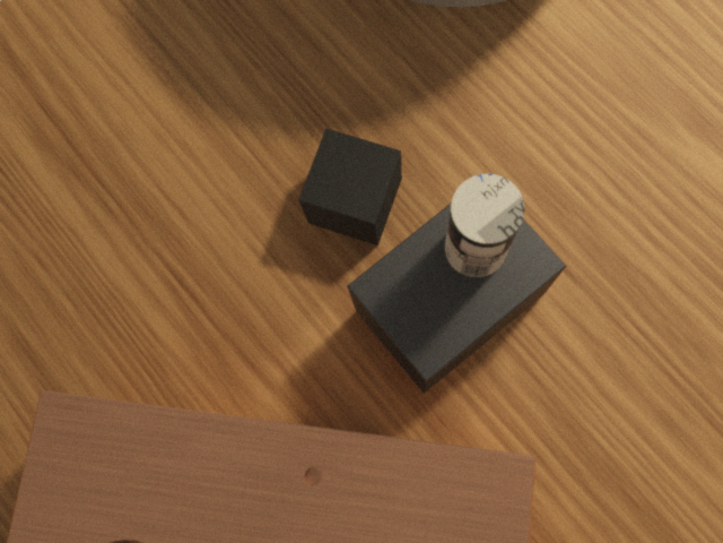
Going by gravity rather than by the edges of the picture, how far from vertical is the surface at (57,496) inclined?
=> 90 deg
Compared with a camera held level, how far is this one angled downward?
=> 76 deg
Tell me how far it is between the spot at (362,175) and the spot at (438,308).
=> 7 cm
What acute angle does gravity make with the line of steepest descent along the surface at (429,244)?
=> 90 deg
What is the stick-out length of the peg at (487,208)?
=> 5 cm
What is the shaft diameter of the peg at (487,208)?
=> 2 cm
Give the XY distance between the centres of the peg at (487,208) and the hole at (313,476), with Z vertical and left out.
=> 10 cm
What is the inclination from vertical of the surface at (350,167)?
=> 90 deg
